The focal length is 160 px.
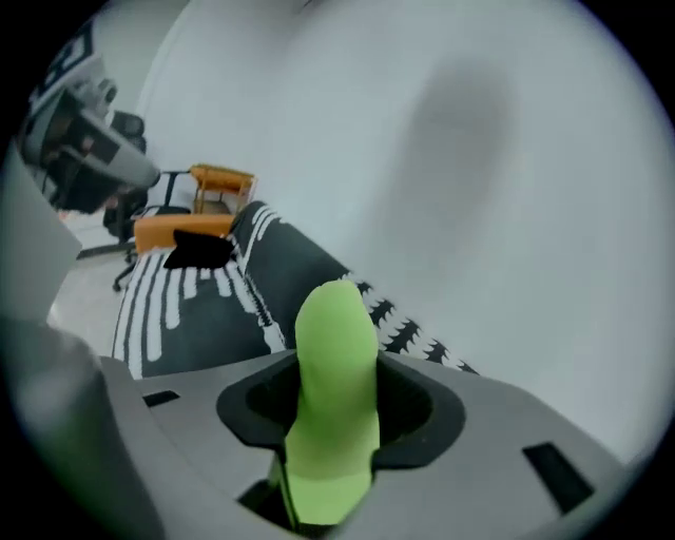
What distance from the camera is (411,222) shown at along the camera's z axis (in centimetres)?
29.1

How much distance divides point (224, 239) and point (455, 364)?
3.223 feet

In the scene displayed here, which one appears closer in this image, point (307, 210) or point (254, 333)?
point (254, 333)

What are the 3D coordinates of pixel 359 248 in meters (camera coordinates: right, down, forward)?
(0.039, -0.057, 0.385)

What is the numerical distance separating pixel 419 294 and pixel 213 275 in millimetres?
732

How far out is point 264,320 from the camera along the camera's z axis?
19.73 inches

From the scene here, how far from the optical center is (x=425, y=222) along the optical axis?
0.273 m

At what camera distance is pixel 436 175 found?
0.245m

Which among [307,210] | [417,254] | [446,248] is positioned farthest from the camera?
[307,210]

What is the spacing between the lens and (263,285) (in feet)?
1.822

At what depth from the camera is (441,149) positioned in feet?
0.744

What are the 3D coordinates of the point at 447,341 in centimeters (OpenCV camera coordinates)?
(19.9, 13.3, 25.9)

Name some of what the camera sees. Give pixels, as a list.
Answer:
- green pillow (335, 347)

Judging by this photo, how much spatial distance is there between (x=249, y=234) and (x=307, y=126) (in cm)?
53.3

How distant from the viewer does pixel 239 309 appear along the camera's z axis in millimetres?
490

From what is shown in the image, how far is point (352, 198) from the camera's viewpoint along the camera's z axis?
384 millimetres

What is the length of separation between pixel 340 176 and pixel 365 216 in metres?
0.154

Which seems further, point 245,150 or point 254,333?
point 245,150
